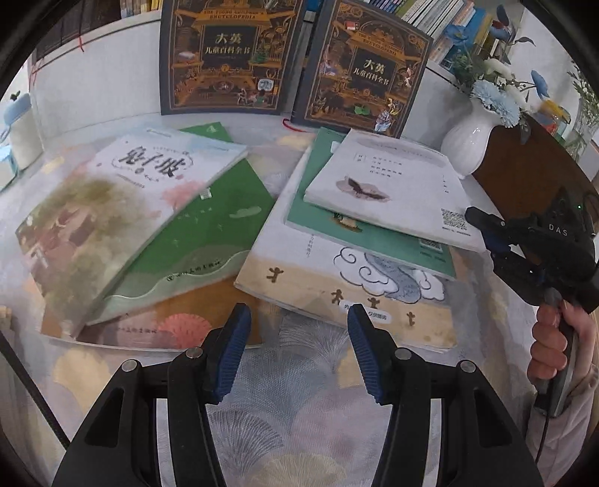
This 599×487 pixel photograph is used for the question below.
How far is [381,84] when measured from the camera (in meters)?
0.28

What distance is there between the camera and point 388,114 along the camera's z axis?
0.32 m

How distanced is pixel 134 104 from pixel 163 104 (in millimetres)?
63

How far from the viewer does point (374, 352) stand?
7.8 cm

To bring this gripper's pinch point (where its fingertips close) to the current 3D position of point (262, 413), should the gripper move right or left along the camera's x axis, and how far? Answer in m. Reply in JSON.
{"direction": "left", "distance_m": 0.019}

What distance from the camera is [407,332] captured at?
0.14 meters

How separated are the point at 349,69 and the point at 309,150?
16.3cm

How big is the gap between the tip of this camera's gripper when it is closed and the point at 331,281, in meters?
0.03

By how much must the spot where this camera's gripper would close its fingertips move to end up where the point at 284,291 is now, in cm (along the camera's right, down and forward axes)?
(-0.7, -0.9, 0.7)

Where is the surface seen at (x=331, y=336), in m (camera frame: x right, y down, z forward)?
(0.022, 0.055, 0.139)

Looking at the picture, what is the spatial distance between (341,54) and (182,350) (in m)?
0.39

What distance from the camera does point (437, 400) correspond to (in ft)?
0.40

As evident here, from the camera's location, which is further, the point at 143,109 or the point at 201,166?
the point at 143,109

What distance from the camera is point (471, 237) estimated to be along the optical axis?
0.531 ft

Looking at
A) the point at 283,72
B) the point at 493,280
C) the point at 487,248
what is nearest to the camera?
the point at 487,248

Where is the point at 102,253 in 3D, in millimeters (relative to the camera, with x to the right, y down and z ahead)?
(-135, 3, 117)

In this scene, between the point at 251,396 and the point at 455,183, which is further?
the point at 455,183

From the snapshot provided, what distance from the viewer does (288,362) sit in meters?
0.12

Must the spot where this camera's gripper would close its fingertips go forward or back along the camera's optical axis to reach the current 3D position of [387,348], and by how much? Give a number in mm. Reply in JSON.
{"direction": "back", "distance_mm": 51}

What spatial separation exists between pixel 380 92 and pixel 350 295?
334mm

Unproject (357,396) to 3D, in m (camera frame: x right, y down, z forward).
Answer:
(0.038, 0.092, 0.119)

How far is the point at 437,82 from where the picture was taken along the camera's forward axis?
1.006 ft

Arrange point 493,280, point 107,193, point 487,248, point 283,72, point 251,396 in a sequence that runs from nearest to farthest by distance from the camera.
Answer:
point 251,396, point 107,193, point 487,248, point 493,280, point 283,72

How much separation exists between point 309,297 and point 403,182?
165mm

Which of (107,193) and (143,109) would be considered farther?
(143,109)

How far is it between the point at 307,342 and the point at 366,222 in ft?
0.37

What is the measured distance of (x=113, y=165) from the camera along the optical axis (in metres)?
0.17
